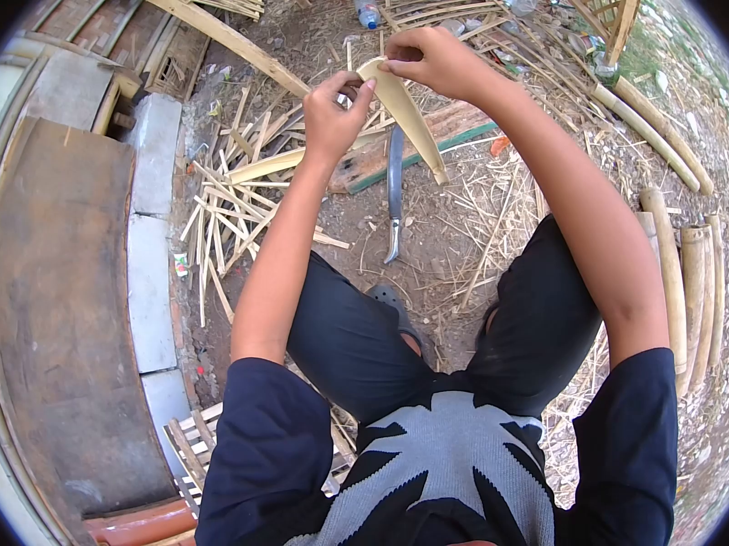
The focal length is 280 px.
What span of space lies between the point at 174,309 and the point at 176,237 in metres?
0.301

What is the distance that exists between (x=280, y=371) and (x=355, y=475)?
0.144 m

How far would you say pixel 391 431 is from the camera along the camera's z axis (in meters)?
0.357

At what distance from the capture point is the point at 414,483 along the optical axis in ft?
0.730

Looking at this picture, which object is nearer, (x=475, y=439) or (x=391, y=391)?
(x=475, y=439)

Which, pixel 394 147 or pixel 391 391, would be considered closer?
pixel 391 391

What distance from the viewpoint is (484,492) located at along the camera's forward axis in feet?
0.601

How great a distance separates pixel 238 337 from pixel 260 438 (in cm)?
12.5

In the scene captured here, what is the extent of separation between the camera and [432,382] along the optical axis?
0.477m

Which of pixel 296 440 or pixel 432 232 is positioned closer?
pixel 296 440

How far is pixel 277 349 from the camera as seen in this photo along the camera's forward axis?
1.004 feet

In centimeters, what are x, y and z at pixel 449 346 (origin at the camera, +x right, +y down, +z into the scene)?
(22.8, 19.6, 70.5)

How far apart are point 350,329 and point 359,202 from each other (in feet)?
1.720

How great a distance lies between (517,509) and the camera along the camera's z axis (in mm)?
153

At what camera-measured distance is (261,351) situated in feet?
0.937

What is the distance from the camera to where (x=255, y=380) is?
25.7cm

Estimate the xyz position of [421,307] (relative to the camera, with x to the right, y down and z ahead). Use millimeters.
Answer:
(157, 95, 751)

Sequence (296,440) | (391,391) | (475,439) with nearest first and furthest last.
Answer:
(296,440) < (475,439) < (391,391)

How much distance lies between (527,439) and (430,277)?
1.663 feet

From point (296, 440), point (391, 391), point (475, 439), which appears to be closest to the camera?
point (296, 440)

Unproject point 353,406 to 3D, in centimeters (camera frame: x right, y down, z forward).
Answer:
(-1.8, 22.5, 43.6)

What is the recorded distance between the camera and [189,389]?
0.924 meters

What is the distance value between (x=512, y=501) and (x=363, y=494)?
149 mm
